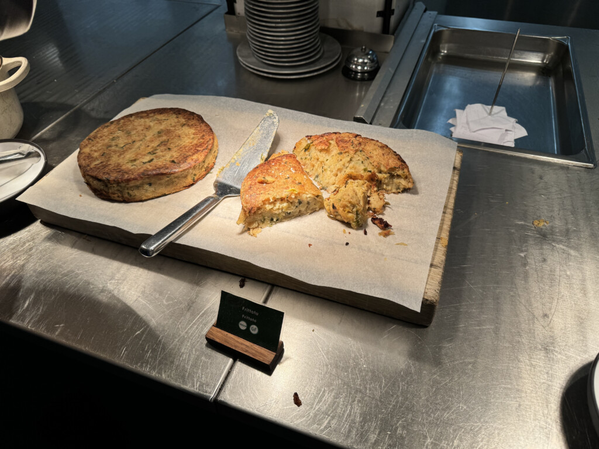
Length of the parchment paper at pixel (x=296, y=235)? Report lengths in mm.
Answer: 525mm
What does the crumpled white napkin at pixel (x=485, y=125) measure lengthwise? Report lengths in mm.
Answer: 151mm
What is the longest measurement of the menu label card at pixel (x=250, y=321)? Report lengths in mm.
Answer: 74mm
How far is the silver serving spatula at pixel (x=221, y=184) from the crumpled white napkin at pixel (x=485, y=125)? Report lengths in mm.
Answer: 538mm
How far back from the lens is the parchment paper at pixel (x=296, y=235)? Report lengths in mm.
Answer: 638mm
